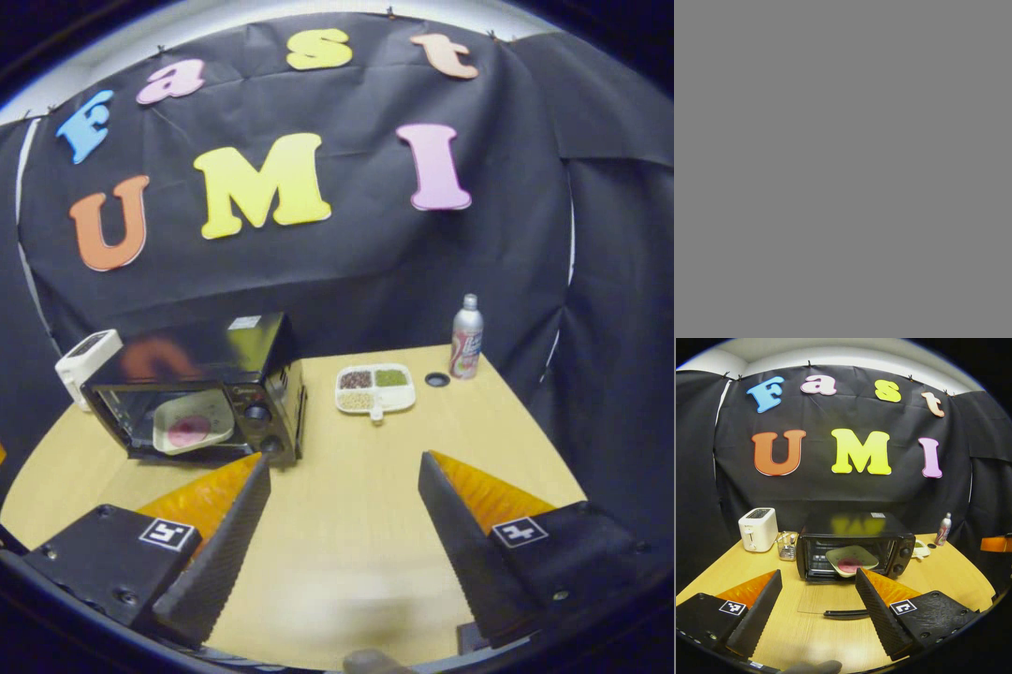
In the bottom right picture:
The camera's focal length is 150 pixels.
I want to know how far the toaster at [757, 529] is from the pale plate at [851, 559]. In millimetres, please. Estimated: 357 mm.
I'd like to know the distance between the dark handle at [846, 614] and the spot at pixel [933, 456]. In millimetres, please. 978 mm or so.
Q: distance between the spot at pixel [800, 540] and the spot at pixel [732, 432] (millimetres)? Somewhere around 819 mm.
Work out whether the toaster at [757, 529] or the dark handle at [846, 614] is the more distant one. That's the toaster.
